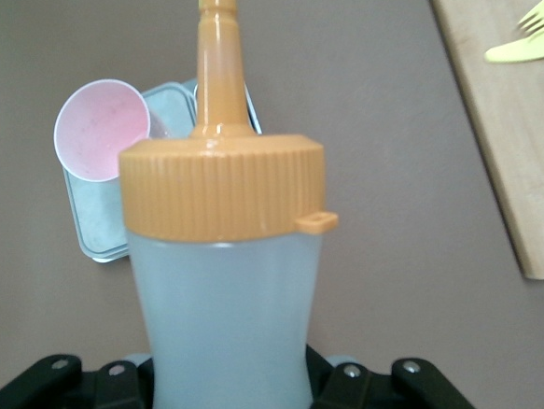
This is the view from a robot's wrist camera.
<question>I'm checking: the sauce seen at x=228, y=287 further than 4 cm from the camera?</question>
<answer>Yes.</answer>
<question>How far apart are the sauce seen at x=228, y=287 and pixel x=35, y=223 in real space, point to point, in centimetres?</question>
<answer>40.7</answer>
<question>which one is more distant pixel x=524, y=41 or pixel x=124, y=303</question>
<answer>pixel x=124, y=303</answer>
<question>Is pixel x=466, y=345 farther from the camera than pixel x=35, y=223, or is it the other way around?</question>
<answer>pixel x=35, y=223</answer>
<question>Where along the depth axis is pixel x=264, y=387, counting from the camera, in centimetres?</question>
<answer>8.7</answer>
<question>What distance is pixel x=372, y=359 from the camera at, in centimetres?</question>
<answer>32.3</answer>
